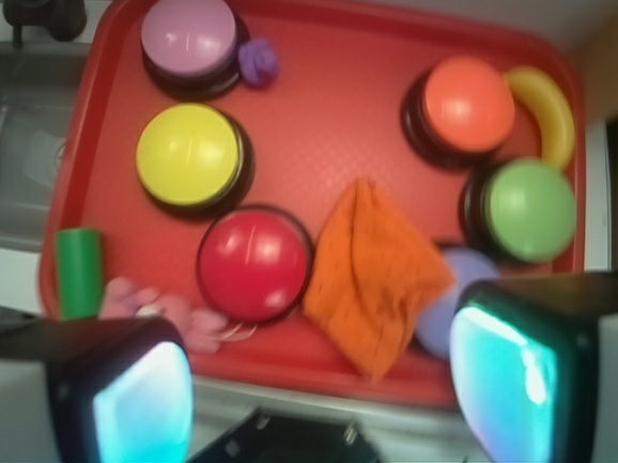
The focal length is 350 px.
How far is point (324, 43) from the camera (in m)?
0.295
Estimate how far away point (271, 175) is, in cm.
27.4
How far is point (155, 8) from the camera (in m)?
0.253
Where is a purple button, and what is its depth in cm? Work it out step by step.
Position in the image: (188, 27)
Endpoints: (141, 33), (235, 33)
Size in the image = 235 - 141 = 94 px
Real size ~ 6.9 cm
Depth = focal length * real size / size in the image = 350 * 6.9 / 94 = 25.7 cm
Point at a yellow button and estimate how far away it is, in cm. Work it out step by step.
Position in the image: (188, 155)
Endpoints: (136, 155), (241, 155)
Size in the image = 241 - 136 = 105 px
Real size ~ 7.3 cm
Depth = focal length * real size / size in the image = 350 * 7.3 / 105 = 24.3 cm
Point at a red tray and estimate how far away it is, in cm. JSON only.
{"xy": [324, 130], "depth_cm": 28.2}
